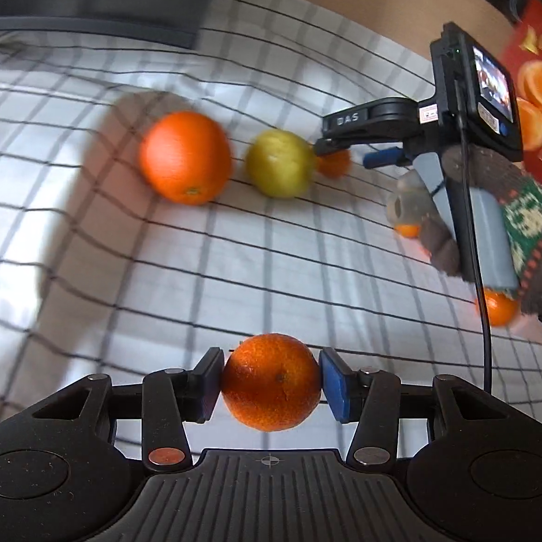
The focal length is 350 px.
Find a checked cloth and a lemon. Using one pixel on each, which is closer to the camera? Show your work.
Checked cloth: at (35, 225), depth ≈ 18.0 cm
Lemon: at (280, 163), depth ≈ 27.5 cm
Compare the depths: 18.0 < 27.5
Answer: checked cloth
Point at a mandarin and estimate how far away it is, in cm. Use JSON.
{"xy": [270, 382], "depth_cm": 12.0}
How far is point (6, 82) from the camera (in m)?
0.22
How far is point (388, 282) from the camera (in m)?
0.30
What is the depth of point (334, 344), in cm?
23.3
